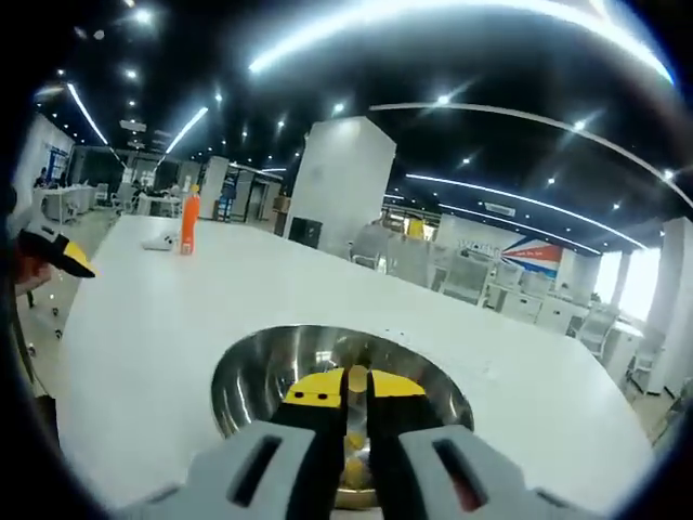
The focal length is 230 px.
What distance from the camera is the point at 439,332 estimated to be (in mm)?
536

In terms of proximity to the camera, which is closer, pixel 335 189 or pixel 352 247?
pixel 352 247

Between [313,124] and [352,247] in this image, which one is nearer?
[352,247]

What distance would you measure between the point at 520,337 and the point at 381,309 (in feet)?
1.611

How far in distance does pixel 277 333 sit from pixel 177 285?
37.4 centimetres

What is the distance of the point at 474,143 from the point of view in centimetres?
305.7

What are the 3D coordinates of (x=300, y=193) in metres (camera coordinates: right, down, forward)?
(-0.857, -1.038, 3.314)

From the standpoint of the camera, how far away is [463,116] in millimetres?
2490

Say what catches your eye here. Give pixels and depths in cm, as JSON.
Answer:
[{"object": "bowl", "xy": [260, 373], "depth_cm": 16.3}, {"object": "orange bottle", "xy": [190, 222], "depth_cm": 58.6}, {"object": "white pillar", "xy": [338, 184], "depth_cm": 299.8}, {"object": "table stand white desks", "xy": [522, 306], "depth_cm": 176.3}]

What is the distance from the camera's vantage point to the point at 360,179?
10.420 ft

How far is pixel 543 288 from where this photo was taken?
1680 mm

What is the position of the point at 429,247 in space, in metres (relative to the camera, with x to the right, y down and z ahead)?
(0.734, -0.141, 2.236)

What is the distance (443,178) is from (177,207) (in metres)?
6.466

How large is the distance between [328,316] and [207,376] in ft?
1.001

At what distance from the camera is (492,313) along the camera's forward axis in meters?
0.819

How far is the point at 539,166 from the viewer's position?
273.3cm

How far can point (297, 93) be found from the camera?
8.863 ft

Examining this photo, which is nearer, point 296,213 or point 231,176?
point 296,213
